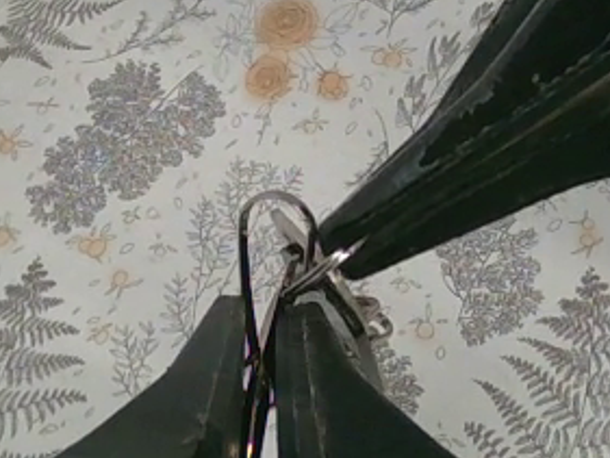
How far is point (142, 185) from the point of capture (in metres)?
0.484

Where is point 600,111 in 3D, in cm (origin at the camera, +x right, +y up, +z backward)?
(3.6, 1.5, -10.5)

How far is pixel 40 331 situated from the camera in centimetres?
45.7

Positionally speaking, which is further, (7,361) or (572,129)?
(7,361)

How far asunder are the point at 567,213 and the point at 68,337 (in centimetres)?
27.3

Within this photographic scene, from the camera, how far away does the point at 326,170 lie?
472 mm

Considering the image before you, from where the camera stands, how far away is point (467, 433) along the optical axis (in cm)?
40.7

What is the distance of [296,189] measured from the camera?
0.470 m

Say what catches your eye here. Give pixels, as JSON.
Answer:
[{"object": "keyring", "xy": [268, 215]}]

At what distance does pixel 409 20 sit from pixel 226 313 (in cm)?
40.4

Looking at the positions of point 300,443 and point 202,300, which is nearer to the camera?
point 300,443

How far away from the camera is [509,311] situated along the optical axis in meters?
0.427

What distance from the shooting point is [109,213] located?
479 mm

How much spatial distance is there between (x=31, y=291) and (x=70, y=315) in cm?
2.9

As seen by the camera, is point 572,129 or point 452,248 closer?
point 572,129

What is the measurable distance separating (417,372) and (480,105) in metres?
0.323

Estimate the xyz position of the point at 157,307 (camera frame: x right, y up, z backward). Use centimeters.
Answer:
(-8.0, -4.2, -45.4)

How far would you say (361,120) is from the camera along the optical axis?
1.579 feet
